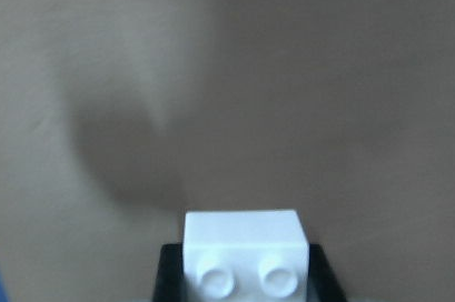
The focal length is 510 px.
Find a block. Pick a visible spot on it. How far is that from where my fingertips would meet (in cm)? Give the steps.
Where the fingertips would meet: at (246, 269), depth ≈ 16.0 cm
Block: at (246, 258), depth ≈ 13.4 cm
Ahead = object depth − fingertip depth = 13.4 − 16.0 = -2.6 cm
Right of the fingertips ≈ -0.2 cm
Down from the fingertips ≈ -1.2 cm
Distance = √(ahead² + right² + down²) = √((-2.6)² + (-0.2)² + (-1.2)²) = 2.9 cm
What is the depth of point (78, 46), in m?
0.181
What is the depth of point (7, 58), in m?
0.182
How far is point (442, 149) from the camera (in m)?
0.187
